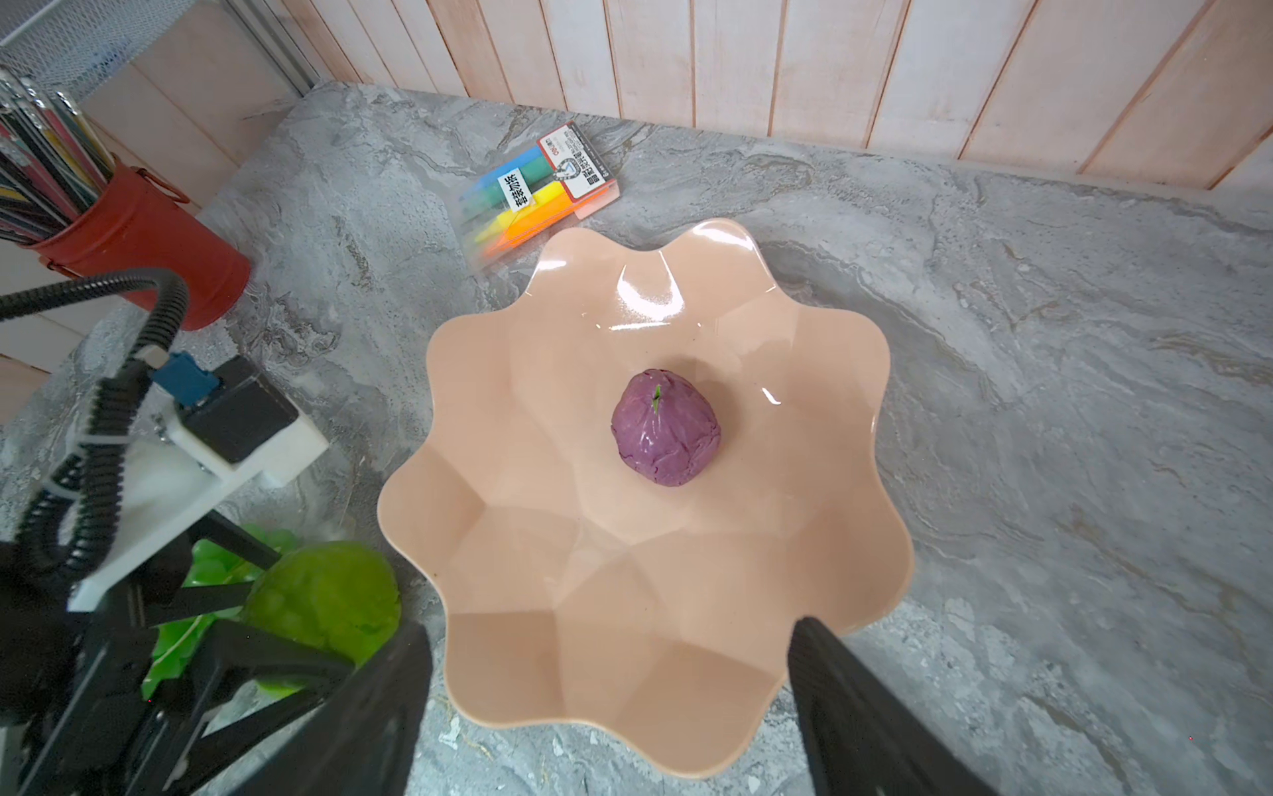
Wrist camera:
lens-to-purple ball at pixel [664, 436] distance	22.2cm
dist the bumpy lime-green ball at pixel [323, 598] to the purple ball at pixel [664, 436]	19.3cm
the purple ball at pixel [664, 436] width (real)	5.6cm
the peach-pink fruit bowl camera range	23.6cm
